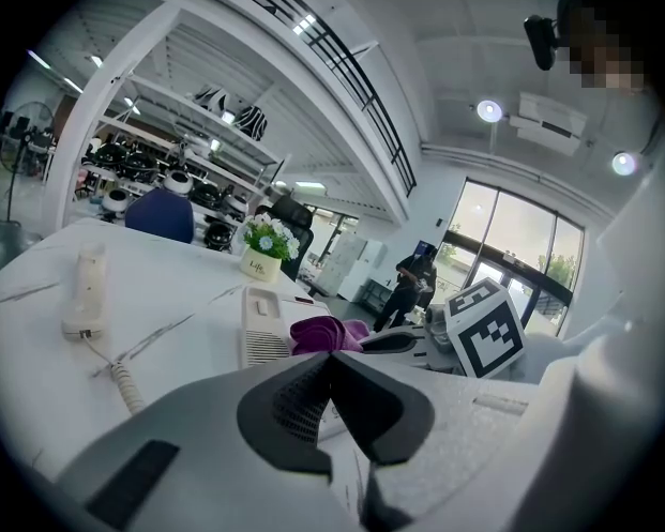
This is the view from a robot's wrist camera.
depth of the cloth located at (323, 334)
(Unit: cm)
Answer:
Maybe 17.5 centimeters.
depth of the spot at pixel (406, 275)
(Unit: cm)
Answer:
Maybe 218.4 centimeters.
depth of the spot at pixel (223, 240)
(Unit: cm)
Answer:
Maybe 159.5 centimeters.
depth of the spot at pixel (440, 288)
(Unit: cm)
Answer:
Maybe 336.3 centimeters.
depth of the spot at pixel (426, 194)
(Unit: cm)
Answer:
Maybe 368.2 centimeters.
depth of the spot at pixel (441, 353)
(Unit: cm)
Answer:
Maybe 12.8 centimeters.
